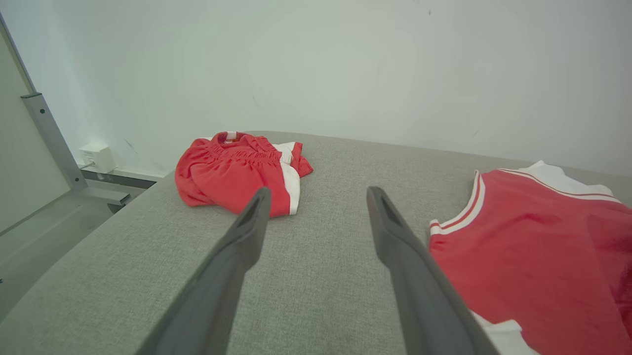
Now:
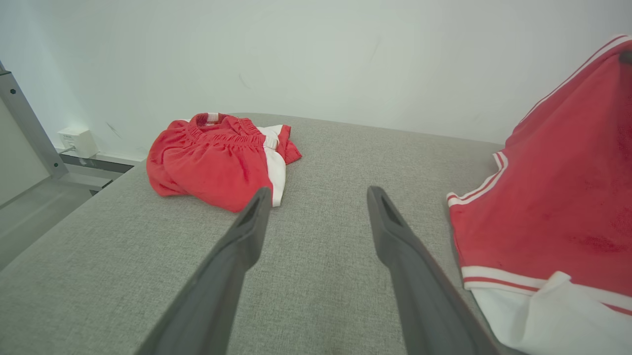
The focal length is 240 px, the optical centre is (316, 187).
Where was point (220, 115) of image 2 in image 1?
[238, 134]
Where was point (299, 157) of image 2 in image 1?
[311, 170]
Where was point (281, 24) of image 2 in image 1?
[291, 51]
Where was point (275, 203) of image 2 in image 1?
[292, 211]
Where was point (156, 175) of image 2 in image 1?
[185, 188]
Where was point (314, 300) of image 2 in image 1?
[329, 295]
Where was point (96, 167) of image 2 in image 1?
[112, 182]
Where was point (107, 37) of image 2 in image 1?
[130, 62]
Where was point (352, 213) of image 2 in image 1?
[360, 220]
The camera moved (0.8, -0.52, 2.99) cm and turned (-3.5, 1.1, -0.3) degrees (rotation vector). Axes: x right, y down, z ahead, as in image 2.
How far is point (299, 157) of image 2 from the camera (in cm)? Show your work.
Same point in image 1: (311, 170)
Lens distortion: small
With the camera's turn undone = (311, 170) rotated by (3.5, -1.1, 0.3) degrees = (306, 155)
Disparity in x = 306 - 299 = 7 px, too small to triangulate
Depth by eye ≈ 31.5 cm
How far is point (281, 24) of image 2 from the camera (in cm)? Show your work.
Same point in image 1: (291, 51)
Lens distortion: small
With the camera's turn undone = (291, 51) rotated by (3.5, -1.1, 0.3) degrees = (286, 30)
Disparity in y = 30 - 24 = 6 px, too small to triangulate
Depth by eye ≈ 51.7 cm
